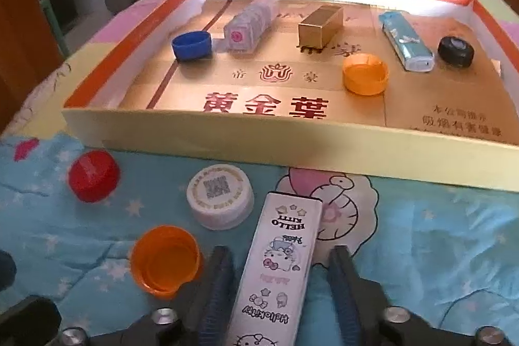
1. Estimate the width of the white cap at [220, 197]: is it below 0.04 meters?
Yes
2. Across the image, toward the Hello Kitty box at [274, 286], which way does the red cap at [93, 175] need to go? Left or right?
right
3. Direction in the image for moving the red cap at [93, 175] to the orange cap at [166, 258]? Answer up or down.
down
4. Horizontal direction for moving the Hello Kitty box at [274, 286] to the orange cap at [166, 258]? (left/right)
left
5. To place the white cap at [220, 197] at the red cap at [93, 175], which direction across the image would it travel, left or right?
left
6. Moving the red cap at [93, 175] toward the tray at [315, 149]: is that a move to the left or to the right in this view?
right
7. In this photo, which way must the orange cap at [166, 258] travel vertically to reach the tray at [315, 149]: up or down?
up
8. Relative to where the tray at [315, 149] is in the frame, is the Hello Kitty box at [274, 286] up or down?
down
